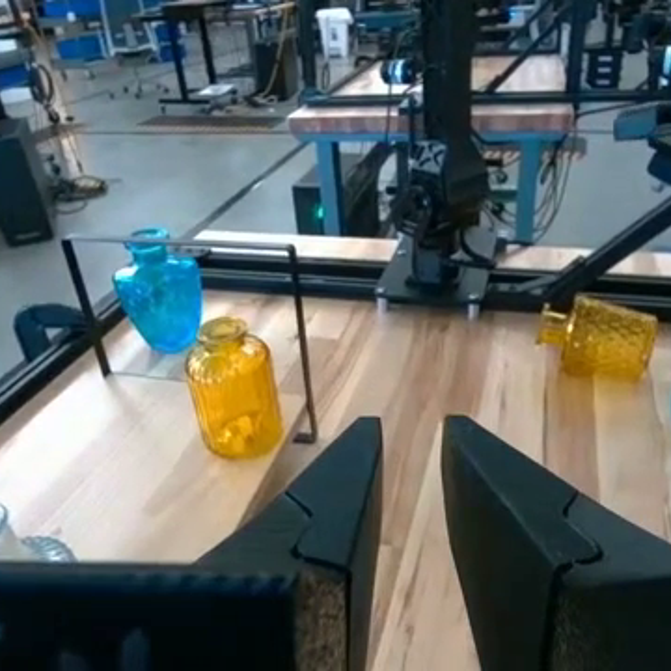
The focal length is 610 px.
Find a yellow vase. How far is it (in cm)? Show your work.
Position in the image: (230, 362)
Edges: (219, 319), (246, 457)
Span in pixels = sqrt((246 - 219)^2 + (457 - 319)^2) = 141 px
True span ≈ 10.3 cm
Depth = focal length * true span / span in pixels = 610 * 10.3 / 141 = 44.6 cm
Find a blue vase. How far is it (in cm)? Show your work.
Position in the image: (159, 282)
Edges: (156, 245), (156, 349)
Span in pixels = 349 - 245 = 104 px
True span ≈ 11.5 cm
Depth = focal length * true span / span in pixels = 610 * 11.5 / 104 = 67.5 cm
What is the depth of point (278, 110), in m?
5.739
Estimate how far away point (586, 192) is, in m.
3.255
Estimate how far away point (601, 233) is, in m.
2.793
